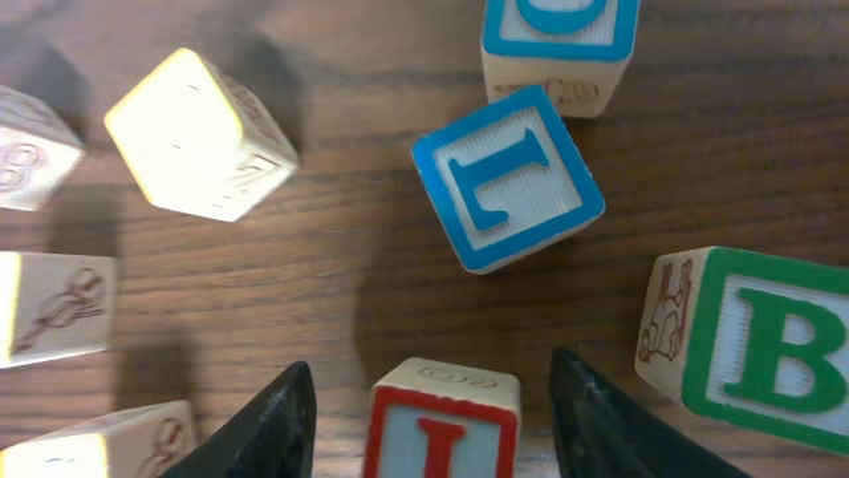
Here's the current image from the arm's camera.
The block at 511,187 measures 3 centimeters across.
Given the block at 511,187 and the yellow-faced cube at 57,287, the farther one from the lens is the yellow-faced cube.
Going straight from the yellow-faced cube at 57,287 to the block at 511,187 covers 13 centimeters.
